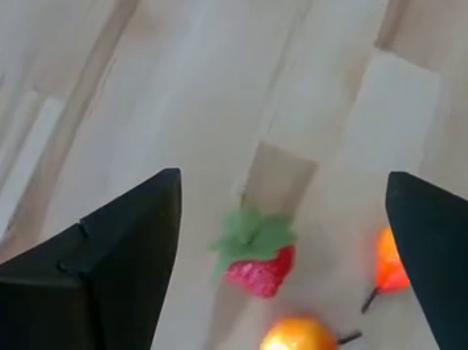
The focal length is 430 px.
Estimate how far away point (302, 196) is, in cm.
21.4
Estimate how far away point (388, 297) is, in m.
0.21
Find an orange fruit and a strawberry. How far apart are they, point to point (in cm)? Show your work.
Orange fruit: at (286, 334), depth ≈ 18.6 cm
Strawberry: at (257, 250), depth ≈ 18.5 cm
Difference across the image ≈ 4.0 cm
Depth difference = 18.6 - 18.5 = 0.1 cm
Distance = sqrt(difference across the image^2 + depth difference^2) = sqrt(4.0^2 + 0.1^2) = 4.0 cm
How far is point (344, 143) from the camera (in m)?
0.22
